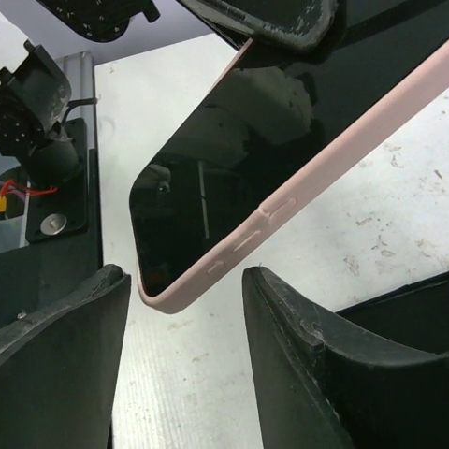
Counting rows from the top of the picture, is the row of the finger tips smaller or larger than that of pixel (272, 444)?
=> smaller
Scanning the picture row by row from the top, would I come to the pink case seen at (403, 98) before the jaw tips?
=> yes
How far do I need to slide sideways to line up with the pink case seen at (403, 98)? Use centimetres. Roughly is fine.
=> 5 cm to the right
